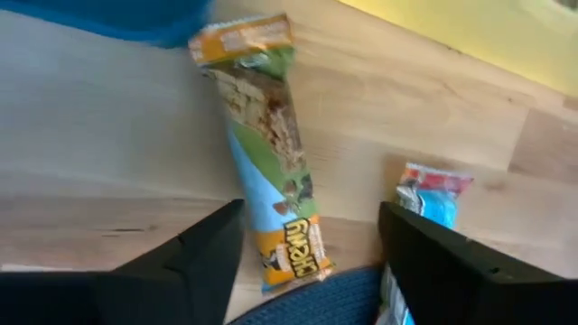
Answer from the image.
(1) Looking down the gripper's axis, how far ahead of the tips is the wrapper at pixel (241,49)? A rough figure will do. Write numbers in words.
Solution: twenty-nine millimetres
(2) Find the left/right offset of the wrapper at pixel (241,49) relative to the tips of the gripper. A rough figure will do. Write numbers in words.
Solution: thirty millimetres to the left
